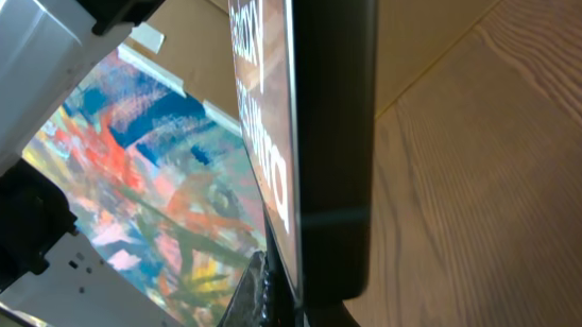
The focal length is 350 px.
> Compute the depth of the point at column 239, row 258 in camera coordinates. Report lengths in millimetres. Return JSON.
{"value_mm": 1135}
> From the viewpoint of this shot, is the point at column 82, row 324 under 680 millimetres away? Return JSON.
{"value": true}
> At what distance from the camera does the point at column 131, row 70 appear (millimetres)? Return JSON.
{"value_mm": 799}
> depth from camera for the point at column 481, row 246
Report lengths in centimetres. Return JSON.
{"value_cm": 36}
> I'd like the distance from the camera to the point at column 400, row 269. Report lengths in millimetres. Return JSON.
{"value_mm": 437}
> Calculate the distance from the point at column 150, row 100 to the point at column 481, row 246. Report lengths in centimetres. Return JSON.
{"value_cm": 76}
